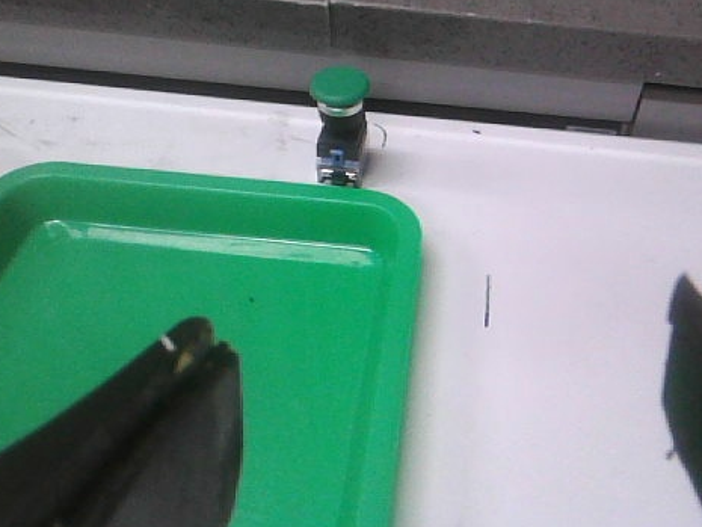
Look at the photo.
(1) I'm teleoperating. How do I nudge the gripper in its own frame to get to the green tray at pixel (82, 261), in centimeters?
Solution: left by 21.2; down by 14.0; forward by 29.5
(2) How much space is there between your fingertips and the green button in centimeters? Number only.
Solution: 36.4
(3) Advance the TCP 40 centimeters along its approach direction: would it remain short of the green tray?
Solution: No.
